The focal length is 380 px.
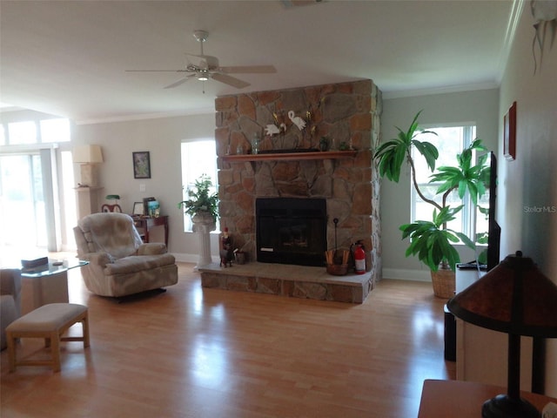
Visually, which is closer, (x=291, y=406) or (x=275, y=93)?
(x=291, y=406)

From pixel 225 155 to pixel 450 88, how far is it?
289 centimetres

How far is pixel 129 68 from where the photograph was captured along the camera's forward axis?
385 cm

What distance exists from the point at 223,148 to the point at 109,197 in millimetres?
2566

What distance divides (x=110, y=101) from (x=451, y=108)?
14.9 ft

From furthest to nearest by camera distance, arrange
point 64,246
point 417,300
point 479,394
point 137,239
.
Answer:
point 64,246 → point 137,239 → point 417,300 → point 479,394

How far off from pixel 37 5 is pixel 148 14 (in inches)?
28.2

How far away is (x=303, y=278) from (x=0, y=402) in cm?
281

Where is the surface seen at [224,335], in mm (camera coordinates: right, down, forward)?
(-482, 1121, 3340)

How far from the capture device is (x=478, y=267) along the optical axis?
2.94 meters

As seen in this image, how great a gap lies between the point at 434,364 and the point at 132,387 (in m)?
2.15

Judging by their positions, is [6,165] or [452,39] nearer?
[452,39]

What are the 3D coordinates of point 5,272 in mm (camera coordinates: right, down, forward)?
(-2304, 533, 3186)

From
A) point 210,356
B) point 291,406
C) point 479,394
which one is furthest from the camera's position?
point 210,356

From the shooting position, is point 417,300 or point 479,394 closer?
point 479,394

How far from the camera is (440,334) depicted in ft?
10.8

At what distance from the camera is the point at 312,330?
3.43 metres

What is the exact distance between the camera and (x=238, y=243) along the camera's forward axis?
5129 mm

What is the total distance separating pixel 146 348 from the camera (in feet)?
10.2

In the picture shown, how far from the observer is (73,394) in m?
2.48

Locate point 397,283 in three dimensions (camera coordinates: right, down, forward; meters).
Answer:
(1.52, 0.95, 4.82)

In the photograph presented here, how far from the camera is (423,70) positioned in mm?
3916

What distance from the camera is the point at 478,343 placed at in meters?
2.17
